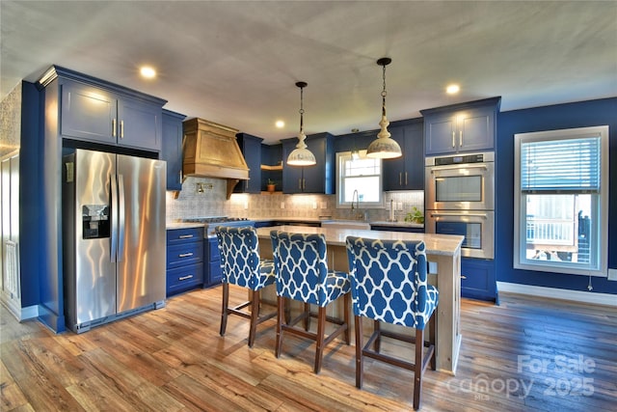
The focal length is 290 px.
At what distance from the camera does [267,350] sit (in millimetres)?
2453

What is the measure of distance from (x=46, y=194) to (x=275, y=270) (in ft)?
8.41

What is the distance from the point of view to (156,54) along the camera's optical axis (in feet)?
7.99

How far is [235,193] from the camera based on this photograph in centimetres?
558

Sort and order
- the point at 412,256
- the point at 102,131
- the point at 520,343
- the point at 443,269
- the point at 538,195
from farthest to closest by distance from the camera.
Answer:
the point at 538,195, the point at 102,131, the point at 520,343, the point at 443,269, the point at 412,256

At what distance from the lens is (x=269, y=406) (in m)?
1.80

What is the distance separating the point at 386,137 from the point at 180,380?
8.30 feet

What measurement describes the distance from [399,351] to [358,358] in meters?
0.52

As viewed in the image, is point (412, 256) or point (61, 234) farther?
point (61, 234)

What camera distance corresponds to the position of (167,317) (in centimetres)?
316

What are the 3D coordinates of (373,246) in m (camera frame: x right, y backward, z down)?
(0.41, -1.83, 0.25)

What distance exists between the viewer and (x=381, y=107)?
12.5ft

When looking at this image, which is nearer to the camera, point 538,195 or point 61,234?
point 61,234

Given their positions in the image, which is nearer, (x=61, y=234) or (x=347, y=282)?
(x=347, y=282)

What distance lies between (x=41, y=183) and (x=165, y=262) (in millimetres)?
1477

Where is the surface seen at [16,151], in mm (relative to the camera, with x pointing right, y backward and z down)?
(-3042, -3045, -563)

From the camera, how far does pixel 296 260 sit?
7.27 ft

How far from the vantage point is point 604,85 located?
3125 mm

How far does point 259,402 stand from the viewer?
1.83m

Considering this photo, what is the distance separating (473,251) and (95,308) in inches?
169

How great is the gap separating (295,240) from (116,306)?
87.7 inches

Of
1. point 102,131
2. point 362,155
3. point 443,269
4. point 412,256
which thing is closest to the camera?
point 412,256

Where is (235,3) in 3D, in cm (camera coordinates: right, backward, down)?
(-45, -181, -126)
